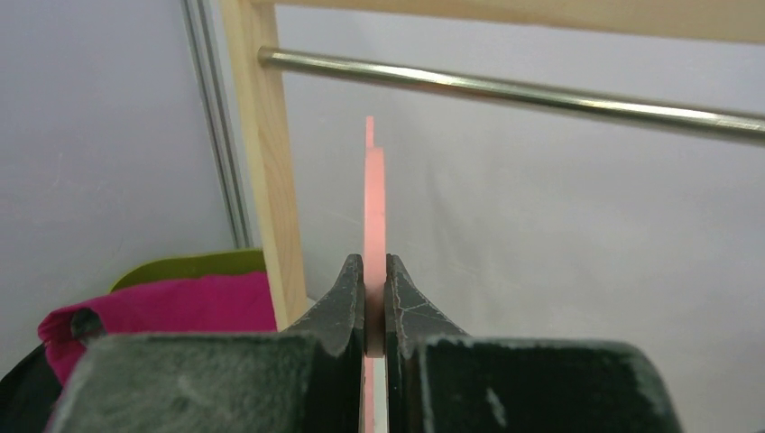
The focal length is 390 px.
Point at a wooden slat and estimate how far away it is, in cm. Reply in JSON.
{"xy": [248, 18], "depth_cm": 17.4}
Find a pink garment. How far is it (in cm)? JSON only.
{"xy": [214, 302], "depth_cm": 52.1}
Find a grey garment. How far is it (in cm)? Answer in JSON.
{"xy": [86, 324], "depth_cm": 44.9}
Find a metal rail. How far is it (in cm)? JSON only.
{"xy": [729, 125], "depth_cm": 12.1}
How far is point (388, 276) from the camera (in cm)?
11.5
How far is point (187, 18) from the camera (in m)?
0.584
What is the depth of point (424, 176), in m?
0.522
